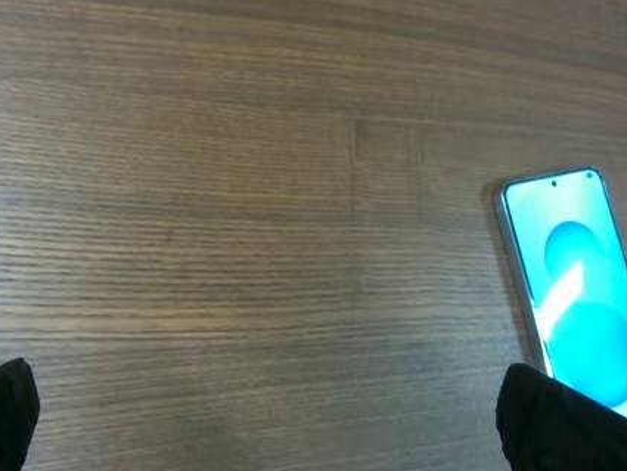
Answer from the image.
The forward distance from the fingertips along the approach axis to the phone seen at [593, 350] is 11.4 cm.
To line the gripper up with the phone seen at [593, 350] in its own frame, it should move 16.0 cm to the right and 9.2 cm down.
